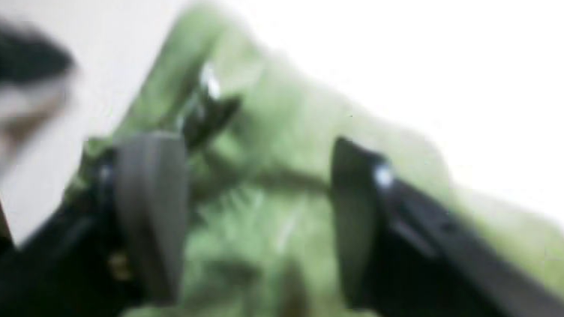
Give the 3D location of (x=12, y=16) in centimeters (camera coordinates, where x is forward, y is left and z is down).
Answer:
(34.2, 22.6, -11.9)

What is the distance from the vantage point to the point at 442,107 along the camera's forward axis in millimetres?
228

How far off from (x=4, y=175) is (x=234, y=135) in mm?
169

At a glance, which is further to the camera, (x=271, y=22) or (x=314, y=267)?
(x=271, y=22)

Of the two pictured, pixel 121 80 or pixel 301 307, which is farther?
pixel 121 80

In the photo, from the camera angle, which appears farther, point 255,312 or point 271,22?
point 271,22

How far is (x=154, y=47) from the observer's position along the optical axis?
11.43 inches

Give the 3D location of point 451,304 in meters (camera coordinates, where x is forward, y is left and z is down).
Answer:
(0.066, -0.027, 0.024)

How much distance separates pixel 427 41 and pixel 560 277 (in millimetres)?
144

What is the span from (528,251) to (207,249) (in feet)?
0.480

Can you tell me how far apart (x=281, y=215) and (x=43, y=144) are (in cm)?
17.8

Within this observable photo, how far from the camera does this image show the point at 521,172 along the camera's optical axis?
205 mm

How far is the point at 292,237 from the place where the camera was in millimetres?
206

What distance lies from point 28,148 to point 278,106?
0.178 m

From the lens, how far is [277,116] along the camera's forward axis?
229mm

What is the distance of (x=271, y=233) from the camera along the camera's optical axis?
20.8 cm

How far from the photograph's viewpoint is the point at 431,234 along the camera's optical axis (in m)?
0.076

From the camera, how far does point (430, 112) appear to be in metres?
0.228

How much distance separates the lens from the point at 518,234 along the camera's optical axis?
0.181 metres

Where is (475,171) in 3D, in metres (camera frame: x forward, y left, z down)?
(0.209, -0.095, 0.007)

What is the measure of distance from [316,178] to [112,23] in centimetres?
20.6
